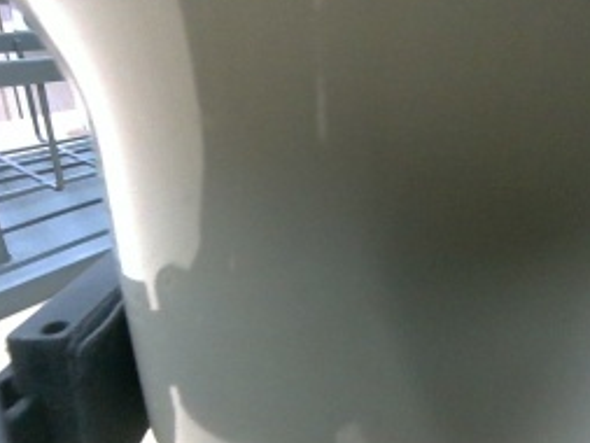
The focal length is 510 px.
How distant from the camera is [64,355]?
67 mm

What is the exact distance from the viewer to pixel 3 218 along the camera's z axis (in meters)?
0.260

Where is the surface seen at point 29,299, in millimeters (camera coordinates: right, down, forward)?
(-113, 33, 238)

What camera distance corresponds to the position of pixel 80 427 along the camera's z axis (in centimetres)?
6.9

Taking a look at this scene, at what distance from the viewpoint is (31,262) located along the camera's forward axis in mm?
243

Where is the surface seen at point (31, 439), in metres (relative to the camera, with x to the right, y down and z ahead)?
(-0.031, 0.026, 0.067)

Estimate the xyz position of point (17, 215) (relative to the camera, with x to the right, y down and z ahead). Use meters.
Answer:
(-0.130, -0.003, 0.262)

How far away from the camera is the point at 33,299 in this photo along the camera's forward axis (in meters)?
0.239

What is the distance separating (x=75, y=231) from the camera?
262 mm

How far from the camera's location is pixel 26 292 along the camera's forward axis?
237 millimetres

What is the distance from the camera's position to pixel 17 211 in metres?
0.264

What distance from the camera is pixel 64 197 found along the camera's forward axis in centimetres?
27.9
